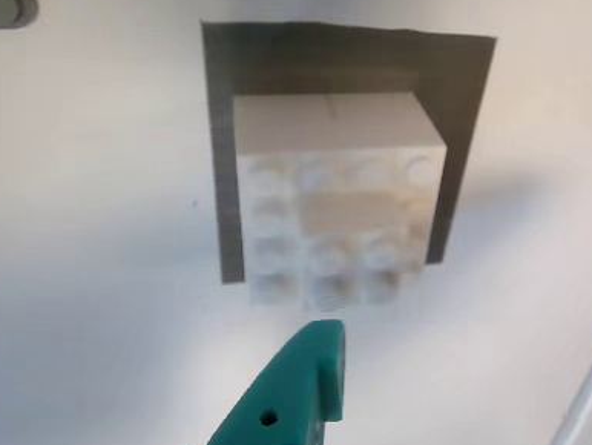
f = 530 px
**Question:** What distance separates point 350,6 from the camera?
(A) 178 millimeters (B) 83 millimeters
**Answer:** (B)

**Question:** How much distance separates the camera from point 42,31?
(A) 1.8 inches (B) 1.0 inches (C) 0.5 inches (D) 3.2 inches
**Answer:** (D)

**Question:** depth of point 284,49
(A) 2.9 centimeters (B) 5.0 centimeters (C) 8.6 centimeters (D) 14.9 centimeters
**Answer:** (C)

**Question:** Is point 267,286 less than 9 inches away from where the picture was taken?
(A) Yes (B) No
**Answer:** (A)

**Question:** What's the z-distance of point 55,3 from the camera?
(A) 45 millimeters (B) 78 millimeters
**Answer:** (B)

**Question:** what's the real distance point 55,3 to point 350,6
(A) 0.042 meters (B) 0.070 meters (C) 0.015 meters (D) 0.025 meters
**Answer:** (A)

